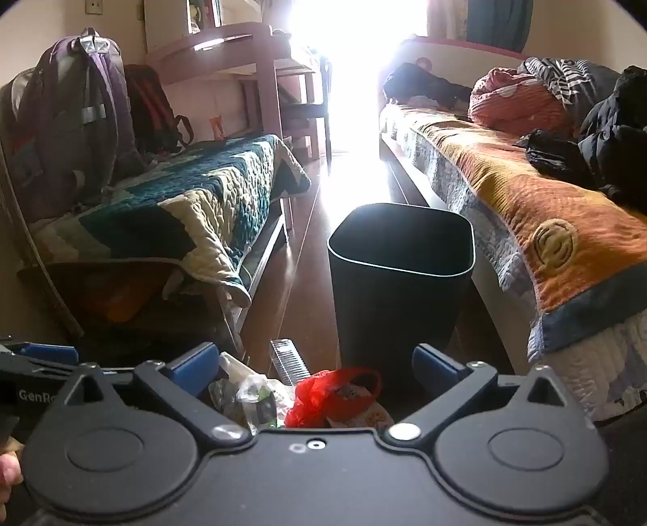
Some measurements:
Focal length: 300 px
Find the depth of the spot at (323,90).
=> In camera coordinates, the spot at (323,90) has a depth of 147 cm.
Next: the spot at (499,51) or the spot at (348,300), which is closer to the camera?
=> Of the spot at (499,51) and the spot at (348,300), the lower depth value goes to the spot at (348,300).
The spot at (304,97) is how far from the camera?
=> The distance between the lens and the spot at (304,97) is 182 cm.
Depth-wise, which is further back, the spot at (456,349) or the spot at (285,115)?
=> In this photo, of the spot at (456,349) and the spot at (285,115), the more distant one is the spot at (285,115).
